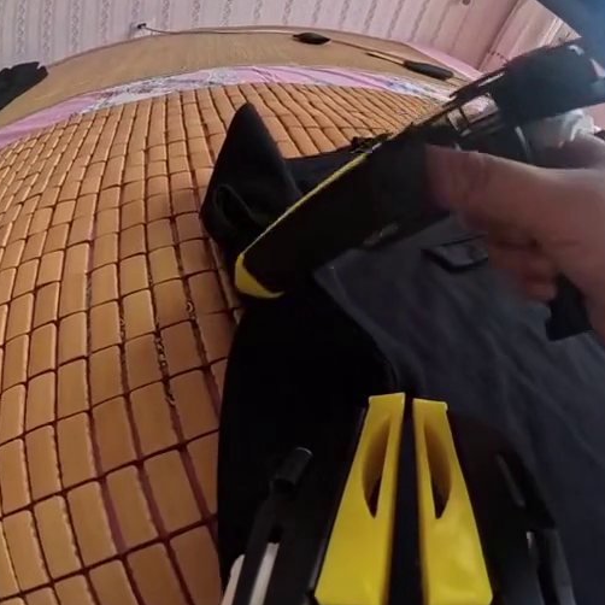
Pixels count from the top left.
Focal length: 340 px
<question>What's the range from the camera to the spot at pixel [591, 473]? Answer in centimetres. Use a full sentence.</question>
<answer>From the viewpoint of this photo, the spot at pixel [591, 473] is 14.0 cm away.</answer>
<question>which one closer to camera, the spot at pixel [137, 332] or the spot at pixel [533, 585]? Use a full sentence.</question>
<answer>Of the spot at pixel [137, 332] and the spot at pixel [533, 585], nearest the camera position is the spot at pixel [533, 585].</answer>
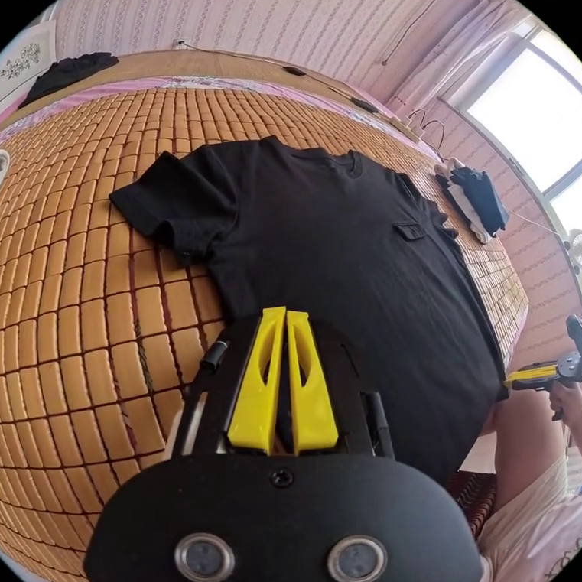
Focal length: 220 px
<question>What's the range from the camera to the spot at pixel [209, 259]? Answer in centimetres. Use a full sentence.</question>
<answer>From the viewpoint of this photo, the spot at pixel [209, 259] is 17.0 cm away.</answer>
<question>which one closer to camera, the spot at pixel [157, 326] or the spot at pixel [238, 261]? Use a full sentence.</question>
<answer>Of the spot at pixel [157, 326] and the spot at pixel [238, 261], nearest the camera position is the spot at pixel [157, 326].</answer>
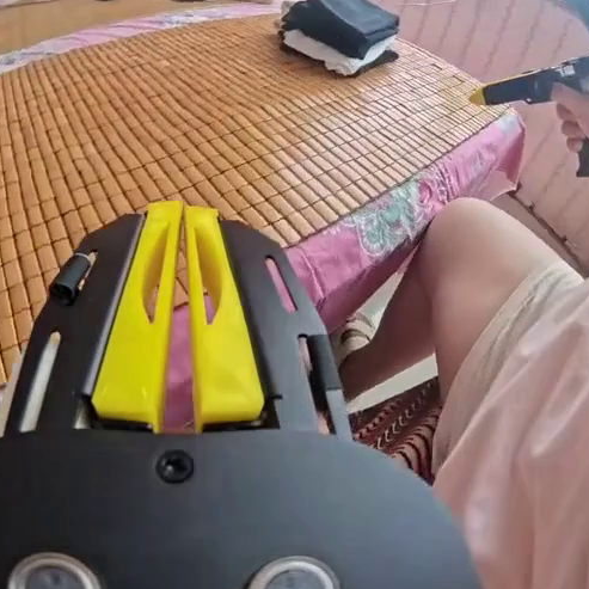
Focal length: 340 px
<question>What's the range from the camera to the spot at pixel [161, 179]? Answer in centimetres. Use a full sentence.</question>
<answer>From the viewpoint of this photo, the spot at pixel [161, 179] is 42.7 cm away.</answer>
<question>which one closer to camera, the spot at pixel [37, 106] or the spot at pixel [34, 215]? Use a full sentence.</question>
<answer>Of the spot at pixel [37, 106] and the spot at pixel [34, 215], nearest the camera position is the spot at pixel [34, 215].</answer>
